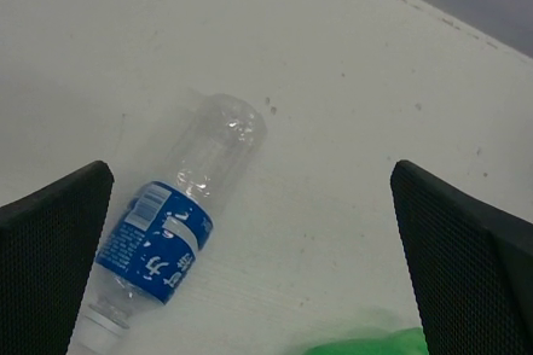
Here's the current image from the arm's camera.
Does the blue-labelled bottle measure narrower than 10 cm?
yes
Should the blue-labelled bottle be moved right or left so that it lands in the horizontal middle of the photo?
right
